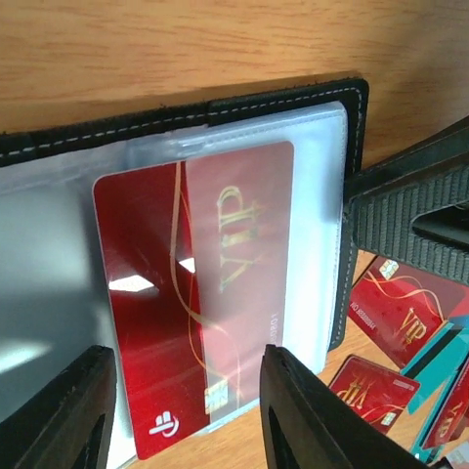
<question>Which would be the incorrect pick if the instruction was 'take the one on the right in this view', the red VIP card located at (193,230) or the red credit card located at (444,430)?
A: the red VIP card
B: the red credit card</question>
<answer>A</answer>
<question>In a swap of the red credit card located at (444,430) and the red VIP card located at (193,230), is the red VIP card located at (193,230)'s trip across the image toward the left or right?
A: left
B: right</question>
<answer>B</answer>
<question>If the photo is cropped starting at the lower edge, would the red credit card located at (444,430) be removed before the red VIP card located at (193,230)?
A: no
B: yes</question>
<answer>B</answer>
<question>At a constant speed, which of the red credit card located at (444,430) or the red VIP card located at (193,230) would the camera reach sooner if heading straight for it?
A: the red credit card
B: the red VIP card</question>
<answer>B</answer>
